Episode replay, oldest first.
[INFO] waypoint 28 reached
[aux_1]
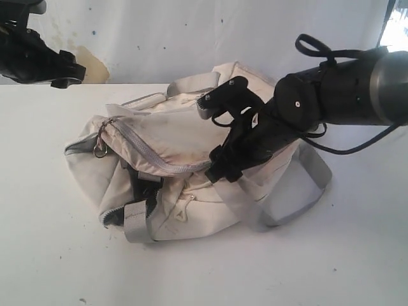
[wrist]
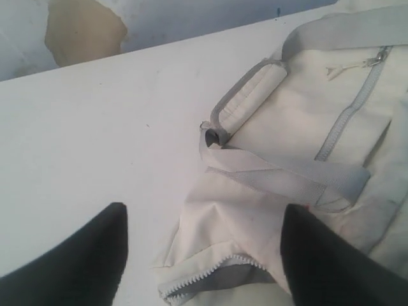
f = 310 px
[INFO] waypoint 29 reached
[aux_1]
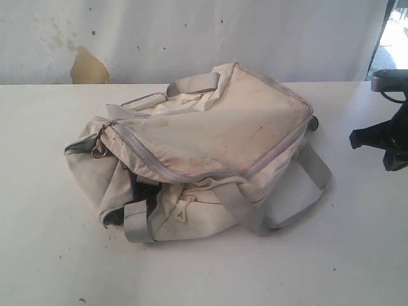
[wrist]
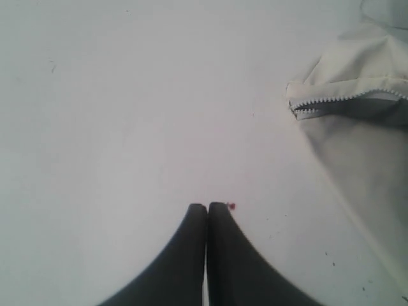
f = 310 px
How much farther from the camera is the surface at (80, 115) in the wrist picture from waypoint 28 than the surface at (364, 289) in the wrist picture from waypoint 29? 146mm
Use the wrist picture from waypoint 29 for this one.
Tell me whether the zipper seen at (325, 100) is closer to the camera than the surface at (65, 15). Yes
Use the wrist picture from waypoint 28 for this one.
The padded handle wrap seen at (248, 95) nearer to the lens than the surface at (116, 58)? Yes
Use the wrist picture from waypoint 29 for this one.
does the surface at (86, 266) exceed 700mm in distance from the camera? No
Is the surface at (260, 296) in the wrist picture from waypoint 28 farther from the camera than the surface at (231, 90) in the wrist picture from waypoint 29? No
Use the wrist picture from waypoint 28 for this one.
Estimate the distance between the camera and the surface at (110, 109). 430mm
